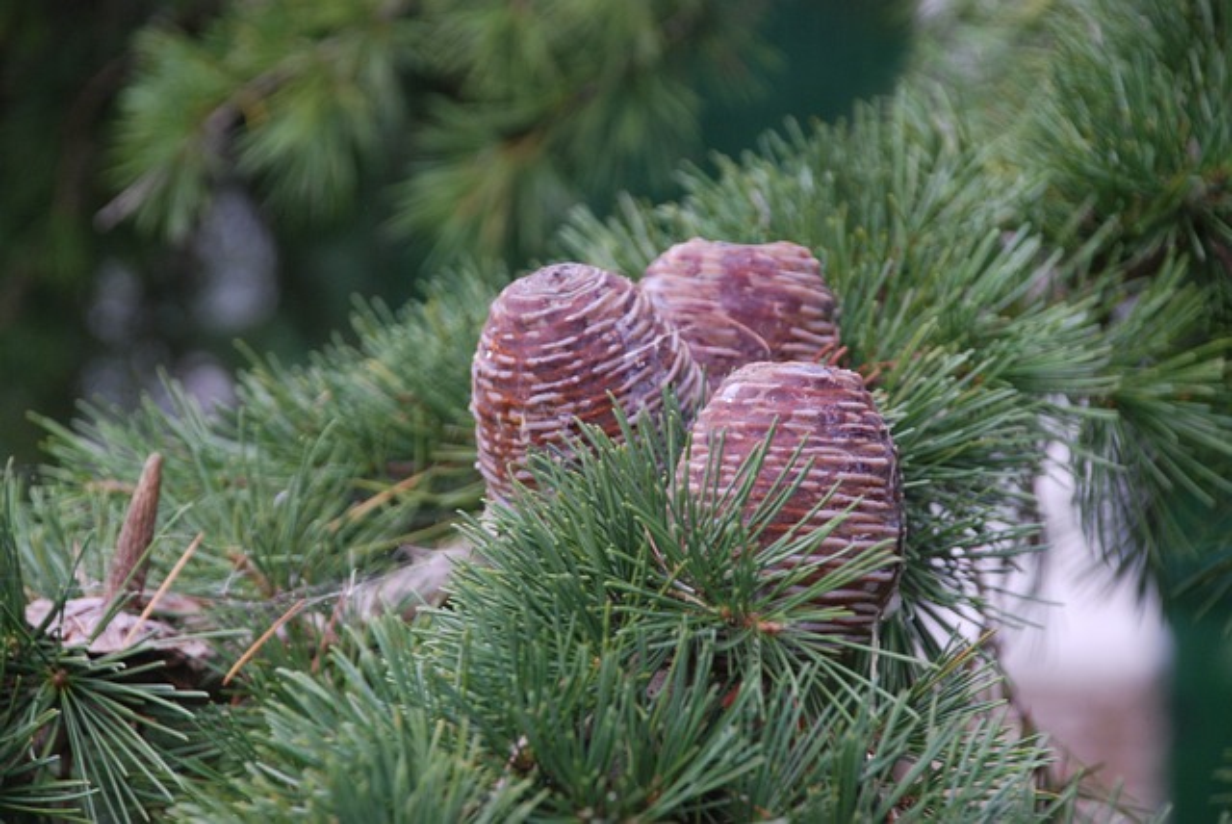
**Does the purple-brown cone at x=568, y=366 measure less than 1 in from side to side? (yes/no)**
No.

**I'm curious how long the brown twig at x=135, y=534 is.**
1.5 in.

**Between the pine cone at x=824, y=466 and the brown twig at x=135, y=534, which is at greater depth?**
The brown twig.

